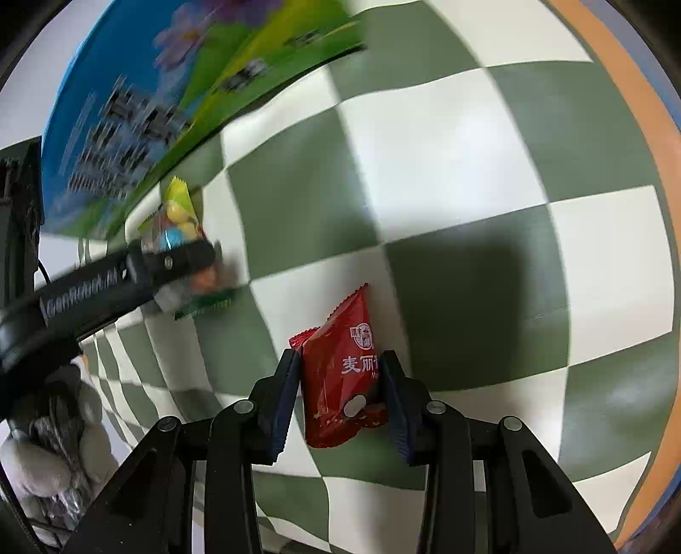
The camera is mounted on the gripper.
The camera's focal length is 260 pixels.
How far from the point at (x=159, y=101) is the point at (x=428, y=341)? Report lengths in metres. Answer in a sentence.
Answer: The Euclidean distance from the point at (x=428, y=341) to the point at (x=159, y=101) measures 0.202 metres.
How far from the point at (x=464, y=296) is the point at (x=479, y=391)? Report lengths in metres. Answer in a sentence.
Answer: The Euclidean distance from the point at (x=479, y=391) to the point at (x=464, y=296) measures 0.042 metres.
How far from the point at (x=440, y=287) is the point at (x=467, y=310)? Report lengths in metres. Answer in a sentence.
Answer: The Euclidean distance from the point at (x=467, y=310) to the point at (x=440, y=287) measures 0.015 metres.
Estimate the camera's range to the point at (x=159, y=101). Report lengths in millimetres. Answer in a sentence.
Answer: In camera coordinates, the point at (x=159, y=101) has a depth of 103 millimetres.
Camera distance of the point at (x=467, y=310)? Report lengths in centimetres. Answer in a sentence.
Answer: The distance between the lens and the point at (x=467, y=310) is 9.5 centimetres.
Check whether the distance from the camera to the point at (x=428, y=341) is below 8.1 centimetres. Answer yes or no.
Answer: No
